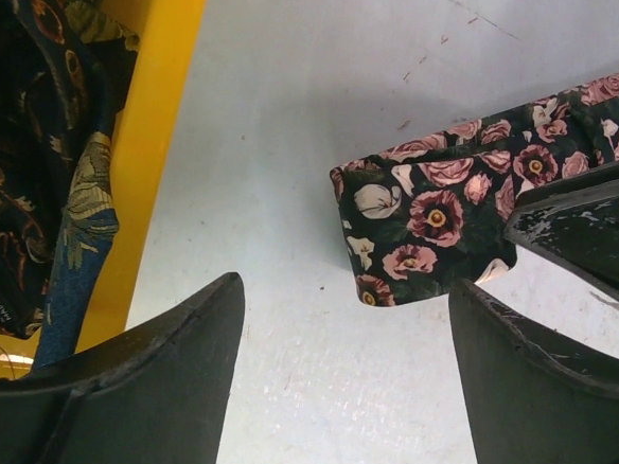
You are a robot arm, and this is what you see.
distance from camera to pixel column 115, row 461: 7.3 cm.
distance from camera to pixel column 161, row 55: 11.5 cm.
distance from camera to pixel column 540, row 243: 16.1 cm.
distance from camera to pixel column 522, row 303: 23.9 cm.
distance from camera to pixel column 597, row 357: 7.9 cm.
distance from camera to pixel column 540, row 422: 7.5 cm.
